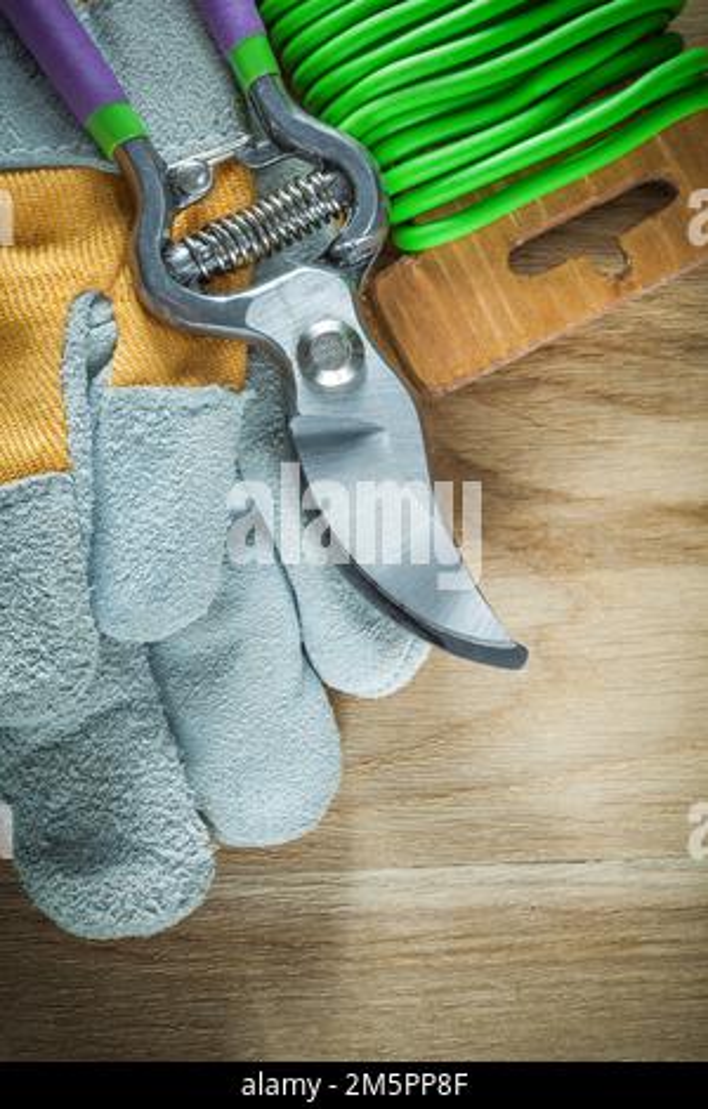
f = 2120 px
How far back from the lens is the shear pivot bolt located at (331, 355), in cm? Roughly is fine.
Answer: 43 centimeters.
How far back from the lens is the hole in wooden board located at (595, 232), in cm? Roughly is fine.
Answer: 47 centimeters.
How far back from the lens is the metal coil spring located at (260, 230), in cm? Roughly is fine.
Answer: 42 centimeters.
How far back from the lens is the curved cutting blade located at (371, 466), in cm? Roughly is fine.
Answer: 43 centimeters.
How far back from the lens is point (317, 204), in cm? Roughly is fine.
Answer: 43 centimeters.
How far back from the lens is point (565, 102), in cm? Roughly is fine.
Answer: 45 centimeters.
